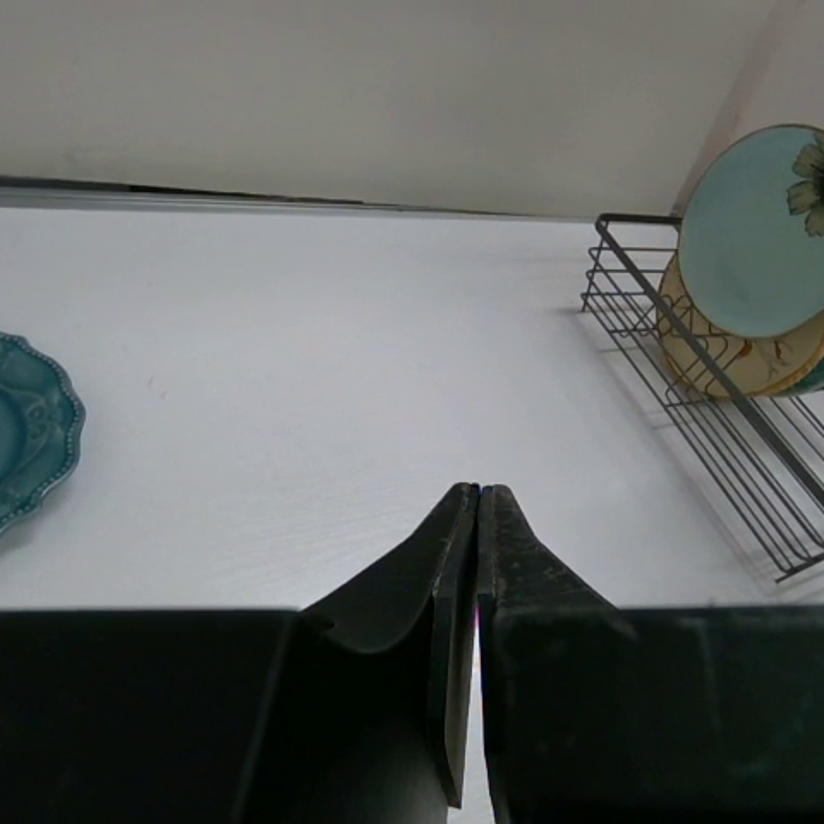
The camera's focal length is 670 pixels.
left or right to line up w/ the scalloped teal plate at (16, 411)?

left

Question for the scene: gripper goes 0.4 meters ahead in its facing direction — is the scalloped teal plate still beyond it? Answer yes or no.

no

